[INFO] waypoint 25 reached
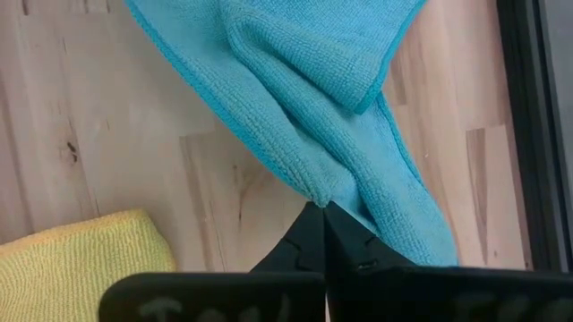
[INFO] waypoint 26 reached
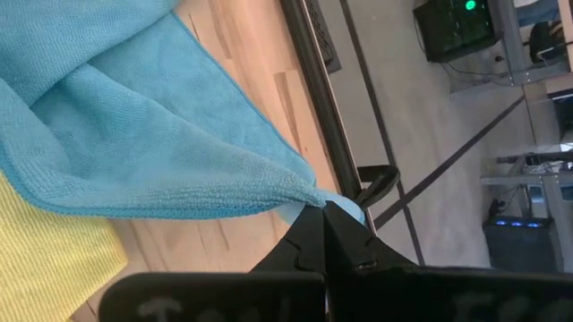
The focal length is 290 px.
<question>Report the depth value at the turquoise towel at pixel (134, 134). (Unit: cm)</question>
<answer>21.5</answer>
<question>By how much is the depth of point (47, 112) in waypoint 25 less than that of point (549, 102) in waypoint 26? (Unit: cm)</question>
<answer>475.6</answer>
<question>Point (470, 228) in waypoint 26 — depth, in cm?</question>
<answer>258.1</answer>
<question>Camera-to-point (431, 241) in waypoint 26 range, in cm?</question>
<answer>215.3</answer>
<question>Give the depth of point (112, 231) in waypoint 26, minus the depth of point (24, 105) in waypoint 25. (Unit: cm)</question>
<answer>8.4</answer>
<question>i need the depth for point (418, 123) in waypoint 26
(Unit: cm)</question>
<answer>220.2</answer>
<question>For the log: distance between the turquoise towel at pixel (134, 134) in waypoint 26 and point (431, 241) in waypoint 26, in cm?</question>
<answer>235.4</answer>
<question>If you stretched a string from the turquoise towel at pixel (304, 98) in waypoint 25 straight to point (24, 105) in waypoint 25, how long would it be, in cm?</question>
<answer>13.9</answer>
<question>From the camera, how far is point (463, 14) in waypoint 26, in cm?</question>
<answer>214.8</answer>
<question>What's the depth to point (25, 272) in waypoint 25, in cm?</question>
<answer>13.2</answer>
